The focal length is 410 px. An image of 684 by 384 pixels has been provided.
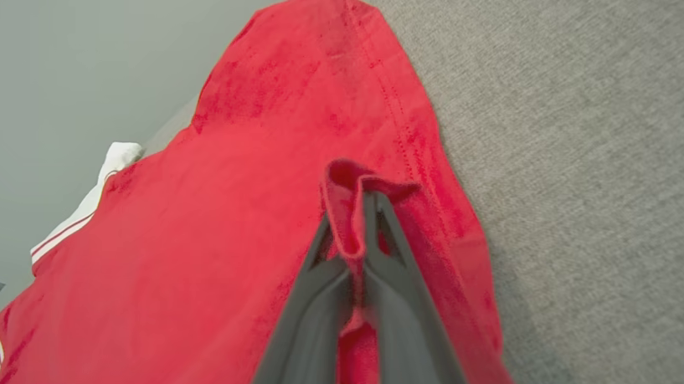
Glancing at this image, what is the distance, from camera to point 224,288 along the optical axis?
0.649 ft

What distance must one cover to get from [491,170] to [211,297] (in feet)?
0.462

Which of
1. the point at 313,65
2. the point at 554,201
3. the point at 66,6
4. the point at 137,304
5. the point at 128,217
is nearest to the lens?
the point at 554,201

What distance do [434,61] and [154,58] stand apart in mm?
597

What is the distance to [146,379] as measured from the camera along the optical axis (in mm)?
205

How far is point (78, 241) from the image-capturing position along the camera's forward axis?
347 mm

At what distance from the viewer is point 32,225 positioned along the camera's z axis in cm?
85.7

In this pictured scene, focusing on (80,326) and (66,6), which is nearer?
(80,326)

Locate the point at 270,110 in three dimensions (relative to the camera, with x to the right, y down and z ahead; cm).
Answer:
(-4.2, -4.8, 24.2)

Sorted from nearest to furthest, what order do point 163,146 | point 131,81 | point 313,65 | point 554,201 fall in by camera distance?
point 554,201 → point 313,65 → point 163,146 → point 131,81

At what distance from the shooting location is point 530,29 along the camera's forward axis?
15.9cm

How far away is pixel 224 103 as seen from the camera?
269 millimetres

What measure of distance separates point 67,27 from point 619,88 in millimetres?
709

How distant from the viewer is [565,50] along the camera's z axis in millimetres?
146

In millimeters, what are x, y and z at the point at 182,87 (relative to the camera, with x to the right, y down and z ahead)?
(-268, -177, 691)

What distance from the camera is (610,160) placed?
121 millimetres

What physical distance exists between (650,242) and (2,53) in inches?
31.59

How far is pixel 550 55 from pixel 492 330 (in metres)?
0.100

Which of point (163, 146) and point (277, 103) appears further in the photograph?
point (163, 146)

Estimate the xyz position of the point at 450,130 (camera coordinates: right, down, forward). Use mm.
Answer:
(43, -24, 161)

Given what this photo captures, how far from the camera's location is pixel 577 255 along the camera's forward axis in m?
0.117

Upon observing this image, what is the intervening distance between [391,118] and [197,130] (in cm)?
17.7

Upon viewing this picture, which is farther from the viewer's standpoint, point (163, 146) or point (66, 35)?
point (66, 35)
